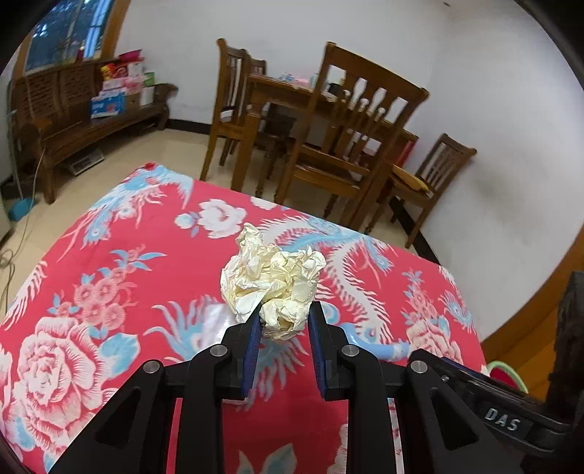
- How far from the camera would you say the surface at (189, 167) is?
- roughly 1.50 metres
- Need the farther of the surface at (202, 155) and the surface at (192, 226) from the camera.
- the surface at (202, 155)
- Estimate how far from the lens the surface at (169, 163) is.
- roughly 1.47 metres
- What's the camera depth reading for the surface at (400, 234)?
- roughly 1.68 metres
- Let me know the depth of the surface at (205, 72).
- roughly 1.64 metres
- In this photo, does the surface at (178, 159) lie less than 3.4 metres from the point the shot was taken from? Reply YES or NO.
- YES
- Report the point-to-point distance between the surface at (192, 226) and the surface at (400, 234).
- roughly 1.78 metres
